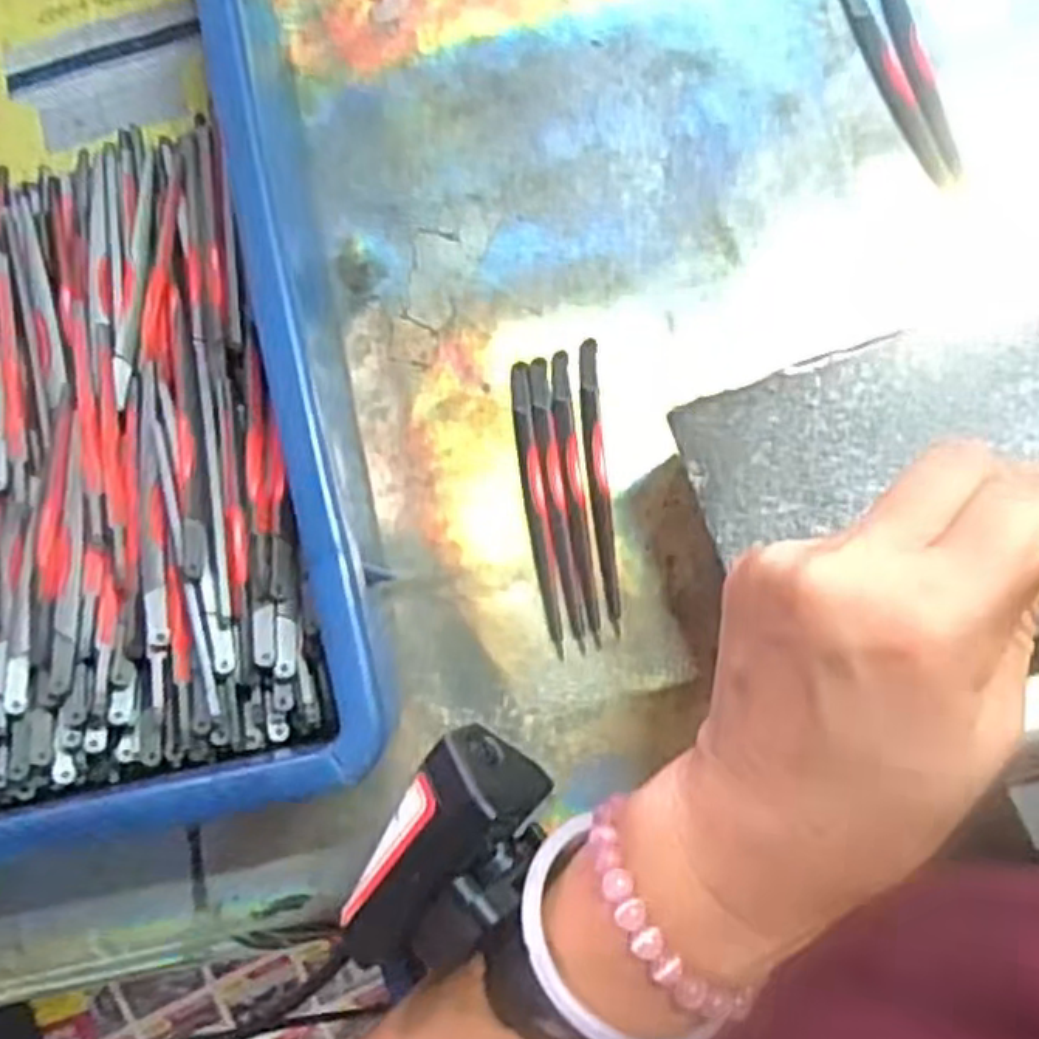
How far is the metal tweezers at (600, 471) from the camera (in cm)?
36.1
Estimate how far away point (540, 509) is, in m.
0.358
